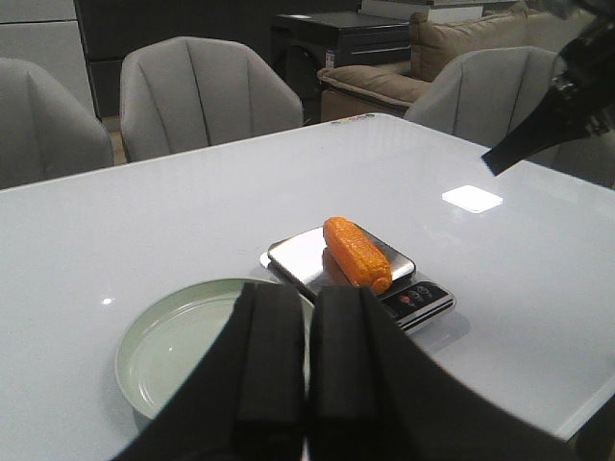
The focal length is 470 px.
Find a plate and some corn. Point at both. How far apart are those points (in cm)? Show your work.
Plate: pixel (167, 340), depth ≈ 47.4 cm
Corn: pixel (363, 264), depth ≈ 48.6 cm
Gap in the image plane ≈ 21.2 cm
Depth gap = 48.6 − 47.4 = 1.2 cm
Straight-line distance = √(gap in the image plane² + depth gap²) = √(21.2² + 1.2²) = 21.2 cm
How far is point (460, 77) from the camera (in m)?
1.186
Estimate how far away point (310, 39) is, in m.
2.182
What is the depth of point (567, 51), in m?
0.373
